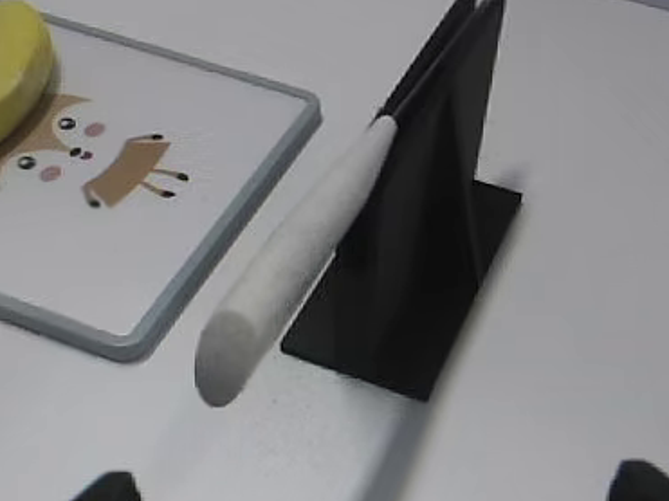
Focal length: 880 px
Prompt: how far the board at pixel (87, 229) from the handle at pixel (247, 323)
Response: 24.5cm.

Prompt: Please compare the black holder at pixel (383, 314) and the board and say which is nearer to the camera.
Response: The black holder.

Prompt: Can you tell how far the handle at pixel (247, 323) is from the camera?
Response: 26.3cm.

Prompt: the handle at pixel (247, 323), width
Response: 2.0cm.

